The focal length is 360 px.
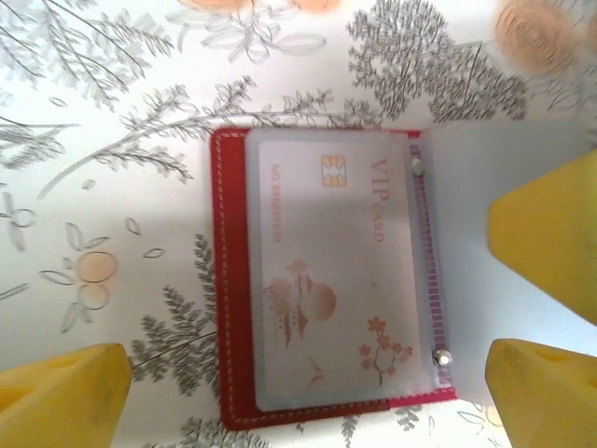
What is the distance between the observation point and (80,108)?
0.134 metres

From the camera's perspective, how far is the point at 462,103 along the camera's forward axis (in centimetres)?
15.6

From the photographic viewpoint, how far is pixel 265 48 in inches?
5.83

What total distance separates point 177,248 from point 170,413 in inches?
2.17

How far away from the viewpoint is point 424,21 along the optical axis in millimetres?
161

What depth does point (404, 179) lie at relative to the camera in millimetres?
138

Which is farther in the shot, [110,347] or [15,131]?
[15,131]

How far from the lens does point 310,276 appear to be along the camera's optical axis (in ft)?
0.413

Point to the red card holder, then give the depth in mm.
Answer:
[230,279], 127 mm

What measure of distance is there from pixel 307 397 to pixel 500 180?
0.099 meters

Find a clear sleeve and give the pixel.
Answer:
(466,178)

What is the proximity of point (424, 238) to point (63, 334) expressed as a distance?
0.130 m

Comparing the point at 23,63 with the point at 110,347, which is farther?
the point at 23,63

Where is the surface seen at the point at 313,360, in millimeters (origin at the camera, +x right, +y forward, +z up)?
(4, 123, -46)

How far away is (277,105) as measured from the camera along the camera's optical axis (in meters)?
0.144

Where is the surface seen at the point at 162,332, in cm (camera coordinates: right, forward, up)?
(-4.8, 12.5, -3.7)

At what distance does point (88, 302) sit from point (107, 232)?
2.5cm

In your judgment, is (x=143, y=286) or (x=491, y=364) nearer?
(x=491, y=364)

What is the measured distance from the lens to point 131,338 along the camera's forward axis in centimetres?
12.3
